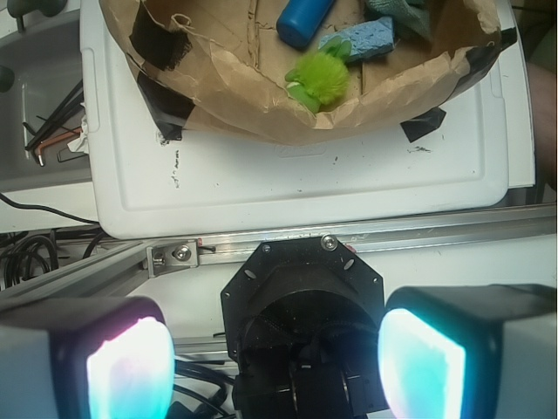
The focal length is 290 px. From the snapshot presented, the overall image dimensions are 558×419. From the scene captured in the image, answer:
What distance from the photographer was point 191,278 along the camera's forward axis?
0.906 ft

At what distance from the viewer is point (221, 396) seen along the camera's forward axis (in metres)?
0.27

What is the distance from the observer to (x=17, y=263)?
289mm

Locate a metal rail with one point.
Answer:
(366, 239)

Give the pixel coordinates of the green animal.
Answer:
(320, 78)

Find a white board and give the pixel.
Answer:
(288,188)

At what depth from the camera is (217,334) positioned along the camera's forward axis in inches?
10.68

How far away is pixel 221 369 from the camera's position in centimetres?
26.9

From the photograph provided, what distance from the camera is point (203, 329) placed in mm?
273
